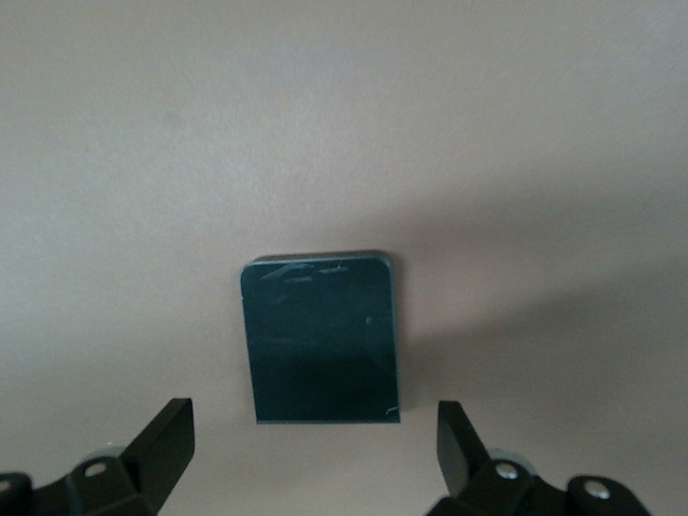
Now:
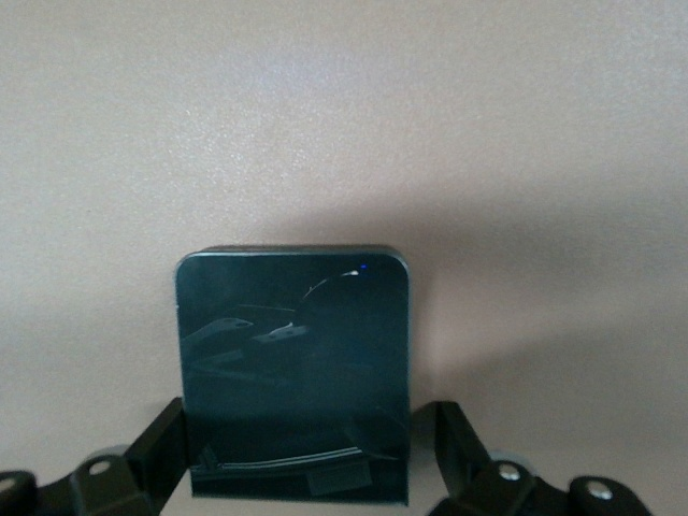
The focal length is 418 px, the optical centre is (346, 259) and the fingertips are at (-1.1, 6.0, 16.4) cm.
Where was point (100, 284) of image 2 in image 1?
[185, 285]
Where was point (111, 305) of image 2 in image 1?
[193, 299]
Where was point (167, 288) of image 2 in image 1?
[231, 286]
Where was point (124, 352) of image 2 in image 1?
[203, 331]
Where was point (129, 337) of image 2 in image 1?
[207, 320]
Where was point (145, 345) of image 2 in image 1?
[218, 325]
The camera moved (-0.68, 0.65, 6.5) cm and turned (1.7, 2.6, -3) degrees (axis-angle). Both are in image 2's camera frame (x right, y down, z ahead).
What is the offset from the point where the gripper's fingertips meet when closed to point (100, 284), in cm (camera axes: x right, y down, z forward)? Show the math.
Match in image 1: (185, 285)
Lens distortion: small
With the camera's turn undone = (185, 285) rotated by (-1.7, -2.6, 3) degrees = (161, 289)
Parallax in x = 161 - 100 = 61 px
Pixels from centre = 161 - 346 = -185 px
Depth = (focal length × move right - pixels from centre × move ahead) / parallax = (418 × (-0.68) - (-185) × 6.5) / 61 = (-284.24 - (-1202.5)) / 61 = 918.26 / 61 = 15.1 cm
Right of the camera = (x - centre x) × depth / focal length = (100 - 346) × 15.1 / 418 = -8.9 cm
Down from the camera = (y - centre y) × depth / focal length = (284 - 259) × 15.1 / 418 = 0.9 cm
From the fingertips = (right, down, depth) - fingertips = (-8.9, 0.9, 15.1) - (-1.1, 6.0, 16.4) = (-7.8, -5.1, -1.3) cm
Is that point where the fingertips would close? no
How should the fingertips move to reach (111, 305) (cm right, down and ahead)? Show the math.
Match in image 1: (193, 299)
Lens distortion: small
With the camera's turn undone = (193, 299) rotated by (-1.7, -2.6, 3) degrees = (168, 304)
Parallax in x = 168 - 111 = 57 px
Pixels from centre = 168 - 346 = -178 px
Depth = (focal length × move right - pixels from centre × move ahead) / parallax = (418 × (-0.68) - (-178) × 6.5) / 57 = (-284.24 - (-1157)) / 57 = 872.76 / 57 = 15.3 cm
Right of the camera = (x - centre x) × depth / focal length = (111 - 346) × 15.3 / 418 = -8.6 cm
Down from the camera = (y - centre y) × depth / focal length = (305 - 259) × 15.3 / 418 = 1.7 cm
From the fingertips = (right, down, depth) - fingertips = (-8.6, 1.7, 15.3) - (-1.1, 6.0, 16.4) = (-7.5, -4.3, -1.1) cm
Is that point where the fingertips would close? no
